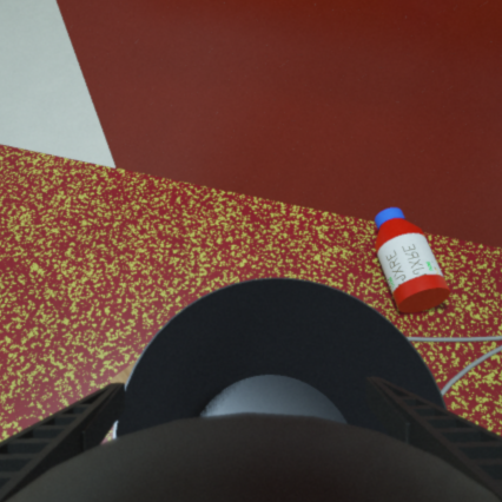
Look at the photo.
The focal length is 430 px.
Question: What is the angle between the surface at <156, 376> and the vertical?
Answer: Roughly 3 degrees.

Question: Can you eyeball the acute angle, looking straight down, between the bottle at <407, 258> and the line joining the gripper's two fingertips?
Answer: Roughly 83 degrees.

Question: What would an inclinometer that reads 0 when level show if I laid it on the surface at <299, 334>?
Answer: Roughly 82 degrees.

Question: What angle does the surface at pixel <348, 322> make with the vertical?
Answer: Roughly 3 degrees.

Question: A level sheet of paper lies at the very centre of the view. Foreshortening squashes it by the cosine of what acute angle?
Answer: Roughly 34 degrees.

